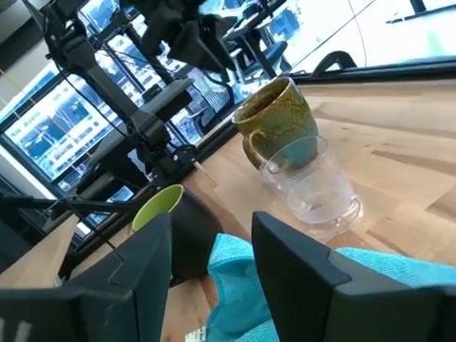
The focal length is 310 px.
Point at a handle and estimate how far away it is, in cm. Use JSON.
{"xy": [255, 158], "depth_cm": 40.8}
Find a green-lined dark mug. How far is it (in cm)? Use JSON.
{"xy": [196, 227], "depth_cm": 37.8}
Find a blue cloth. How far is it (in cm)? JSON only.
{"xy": [240, 323], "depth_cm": 27.3}
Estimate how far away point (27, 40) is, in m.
3.437
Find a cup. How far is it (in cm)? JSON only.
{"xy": [304, 183], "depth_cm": 31.2}
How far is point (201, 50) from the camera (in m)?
0.461
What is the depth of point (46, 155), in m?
3.542
